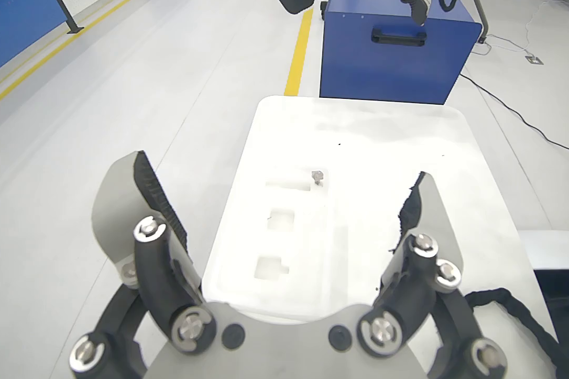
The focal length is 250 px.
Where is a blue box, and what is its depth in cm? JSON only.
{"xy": [364, 19], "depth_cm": 66.0}
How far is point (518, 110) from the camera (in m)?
1.608
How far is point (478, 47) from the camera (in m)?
2.132
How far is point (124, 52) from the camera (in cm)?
226.0
